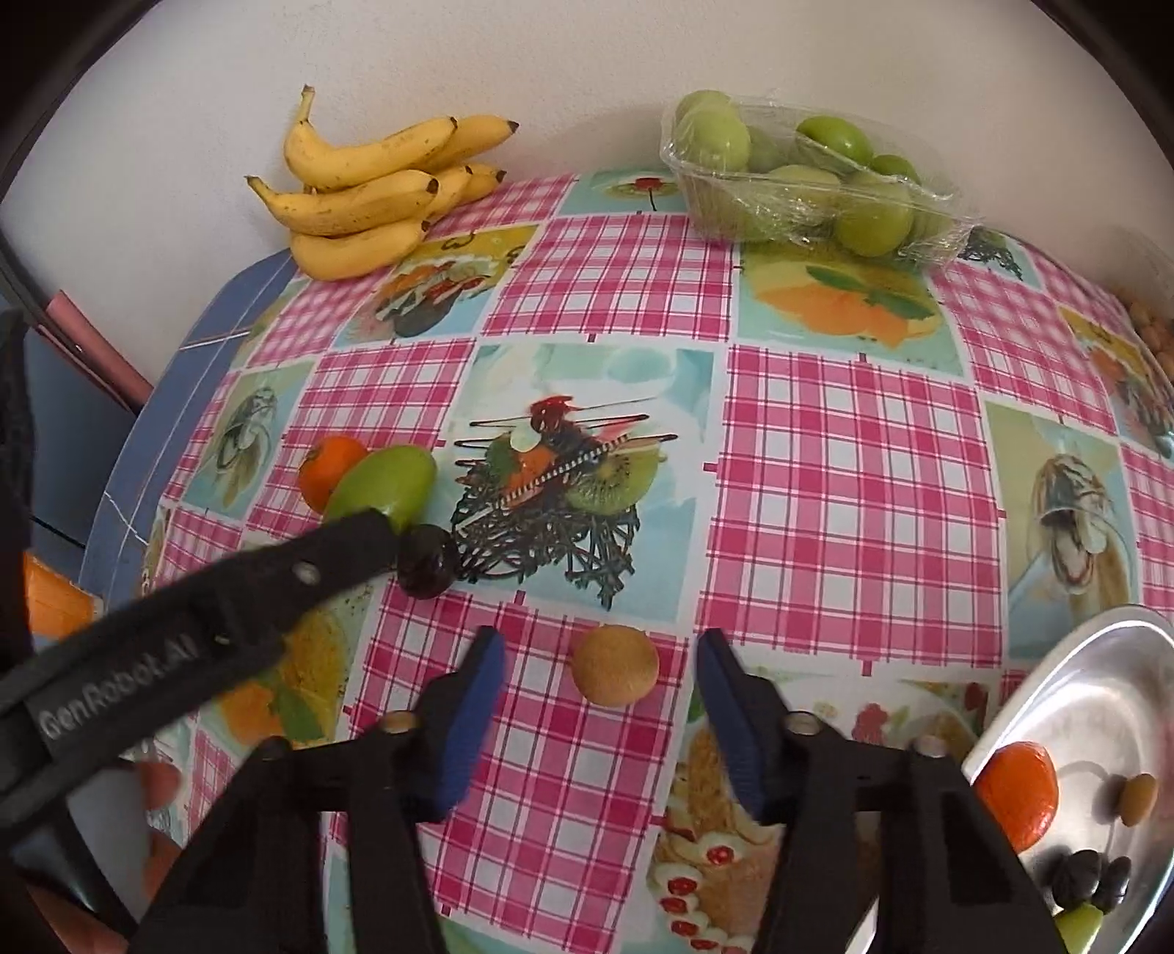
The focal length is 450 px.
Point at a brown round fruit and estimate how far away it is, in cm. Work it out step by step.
Position in the image: (613, 660)
Opposite edges: (571, 665), (658, 665)
Apparent size = 658 - 571 = 87 px
Physical size ≈ 2.6 cm
Depth = focal length × physical size / apparent size = 450 × 2.6 / 87 = 13.4 cm
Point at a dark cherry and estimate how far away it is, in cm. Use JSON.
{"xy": [430, 558], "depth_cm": 15.3}
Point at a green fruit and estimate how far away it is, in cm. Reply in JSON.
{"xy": [393, 481], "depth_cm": 15.9}
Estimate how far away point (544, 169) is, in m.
0.289
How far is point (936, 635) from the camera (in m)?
0.122
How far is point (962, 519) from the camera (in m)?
0.133
